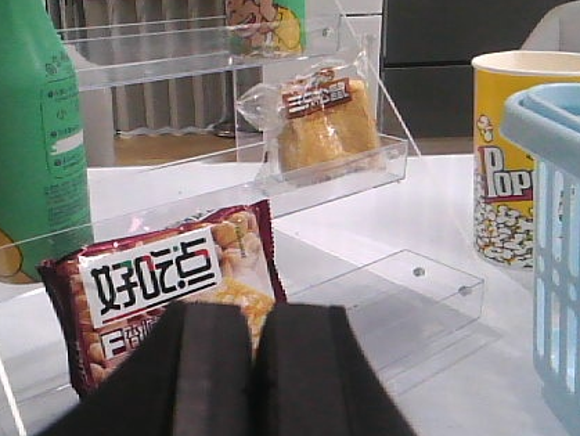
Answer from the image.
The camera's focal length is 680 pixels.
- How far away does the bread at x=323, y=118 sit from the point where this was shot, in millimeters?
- 502 millimeters
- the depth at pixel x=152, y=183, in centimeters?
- 84.3 centimeters
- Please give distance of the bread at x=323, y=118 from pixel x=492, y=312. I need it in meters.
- 0.205 meters
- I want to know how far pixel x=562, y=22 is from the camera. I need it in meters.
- 1.698 meters
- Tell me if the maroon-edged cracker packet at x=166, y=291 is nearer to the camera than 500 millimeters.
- Yes
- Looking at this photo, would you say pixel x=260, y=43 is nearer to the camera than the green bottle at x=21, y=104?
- No
